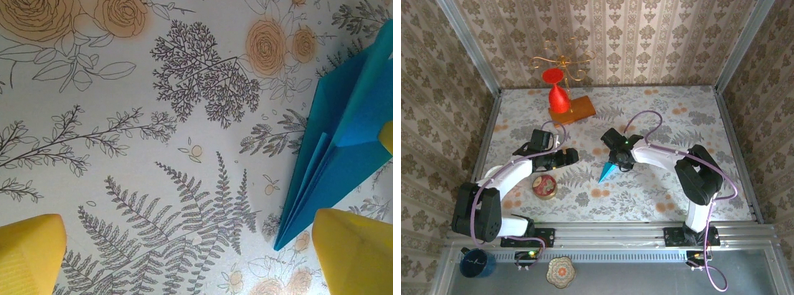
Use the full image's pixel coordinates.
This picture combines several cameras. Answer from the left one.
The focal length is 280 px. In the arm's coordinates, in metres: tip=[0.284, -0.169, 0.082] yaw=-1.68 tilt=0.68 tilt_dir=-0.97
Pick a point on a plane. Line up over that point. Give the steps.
Plane: at (346, 143)
Where the gripper would land: (122, 184)
Error right in the image ≈ 0.186 m
Error up in the image ≈ 0.011 m
Image right, in the arm's axes = (cos(yaw), sin(yaw)) = (cos(-1.68), sin(-1.68)) = (-0.109, -0.994)
Image up, in the arm's axes = (-sin(yaw), cos(yaw)) = (0.994, -0.109)
Move = error right · image right + error up · image up = 0.186 · (-0.109, -0.994) + 0.011 · (0.994, -0.109) = (-0.009, -0.186) m
New position = tip + move = (0.284, -0.169) + (-0.009, -0.186) = (0.275, -0.355) m
Length of the move = √((-0.009)² + (-0.186)²) = 0.186 m
Lined up already (within 0.02 m)? 0.186 ≥ 0.02, so no
